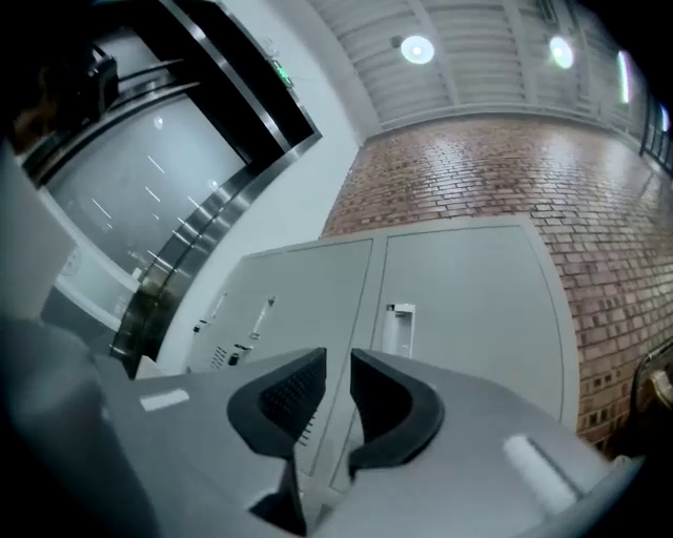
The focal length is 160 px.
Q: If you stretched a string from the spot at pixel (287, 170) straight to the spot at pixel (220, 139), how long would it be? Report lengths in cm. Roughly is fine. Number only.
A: 53
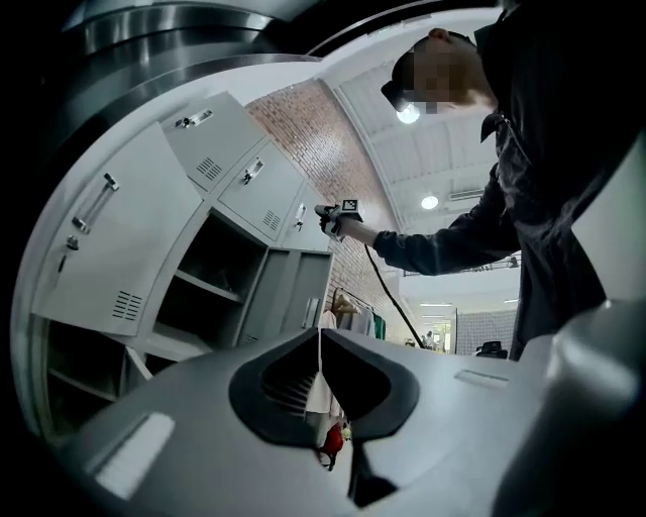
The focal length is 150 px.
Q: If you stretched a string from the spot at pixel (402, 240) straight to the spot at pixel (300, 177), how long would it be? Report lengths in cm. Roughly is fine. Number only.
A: 62
